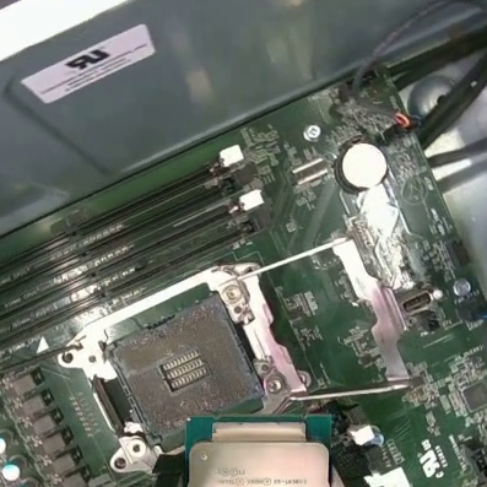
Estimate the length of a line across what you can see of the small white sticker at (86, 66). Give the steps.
Actual size: about 3.0 cm
Endpoints: (33, 92), (149, 37)
Size in pixels = sqrt((149 - 33)^2 + (92 - 37)^2) = 128 px
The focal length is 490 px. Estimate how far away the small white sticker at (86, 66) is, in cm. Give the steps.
Depth = focal length * actual size / size in pixels = 490 * 3.0 / 128 = 11.5 cm
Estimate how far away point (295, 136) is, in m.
0.23
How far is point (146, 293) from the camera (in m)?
0.23
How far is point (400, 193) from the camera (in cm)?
22.8
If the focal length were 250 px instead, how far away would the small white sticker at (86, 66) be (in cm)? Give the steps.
Depth = focal length * actual size / size in pixels = 250 * 3.0 / 128 = 5.9 cm
